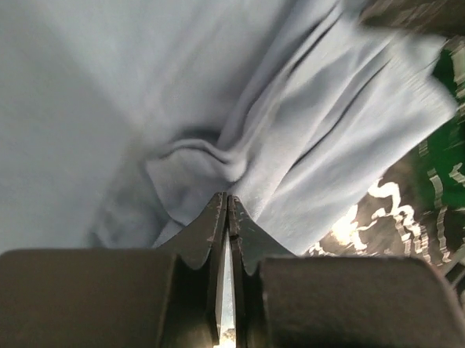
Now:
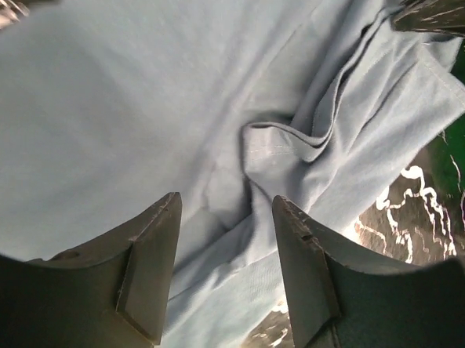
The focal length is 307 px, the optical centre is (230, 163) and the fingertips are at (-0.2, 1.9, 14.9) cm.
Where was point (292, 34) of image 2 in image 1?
[217, 27]
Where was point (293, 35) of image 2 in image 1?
[219, 28]
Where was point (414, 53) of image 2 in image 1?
[384, 54]
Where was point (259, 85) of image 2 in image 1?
[170, 93]
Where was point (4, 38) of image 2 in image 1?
out of view
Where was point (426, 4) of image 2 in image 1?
out of view
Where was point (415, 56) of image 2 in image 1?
[386, 57]
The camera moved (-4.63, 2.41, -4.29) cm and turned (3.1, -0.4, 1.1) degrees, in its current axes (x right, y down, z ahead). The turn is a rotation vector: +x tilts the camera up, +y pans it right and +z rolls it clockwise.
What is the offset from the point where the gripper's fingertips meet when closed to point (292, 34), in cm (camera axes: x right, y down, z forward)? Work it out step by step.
Same point in image 1: (217, 27)
Lens distortion: small
With the camera's turn undone = (217, 27) rotated by (-3.1, 0.4, -1.1) degrees = (217, 47)
Parallax in x = 217 - 292 = -75 px
Pixels from centre = 217 - 230 = -13 px
Depth = (focal length * move right - pixels from centre * move ahead) / parallax = (307 * (-4.63) - (-13) * (-4.29)) / (-75) = (-1421.41 - 55.77) / (-75) = -1477.18 / (-75) = 19.7 cm
Right of the camera = (x - centre x) * depth / focal length = (292 - 230) * 19.7 / 307 = 4.0 cm
Down from the camera = (y - centre y) * depth / focal length = (34 - 163) * 19.7 / 307 = -8.3 cm
From the fingertips = (right, down, depth) - fingertips = (4.0, -8.3, 19.7) - (-0.2, 1.9, 14.9) = (4.2, -10.2, 4.8) cm
Between the fingers? no
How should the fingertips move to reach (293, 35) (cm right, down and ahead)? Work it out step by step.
Same point in image 1: (219, 28)
Lens distortion: small
With the camera's turn undone = (219, 28) rotated by (-3.1, 0.4, -1.1) degrees = (219, 48)
Parallax in x = 219 - 293 = -74 px
Pixels from centre = 219 - 230 = -11 px
Depth = (focal length * move right - pixels from centre * move ahead) / parallax = (307 * (-4.63) - (-11) * (-4.29)) / (-74) = (-1421.41 - 47.19) / (-74) = -1468.6 / (-74) = 19.8 cm
Right of the camera = (x - centre x) * depth / focal length = (293 - 230) * 19.8 / 307 = 4.1 cm
Down from the camera = (y - centre y) * depth / focal length = (35 - 163) * 19.8 / 307 = -8.3 cm
From the fingertips = (right, down, depth) - fingertips = (4.1, -8.3, 19.8) - (-0.2, 1.9, 14.9) = (4.3, -10.2, 4.9) cm
Between the fingers? no
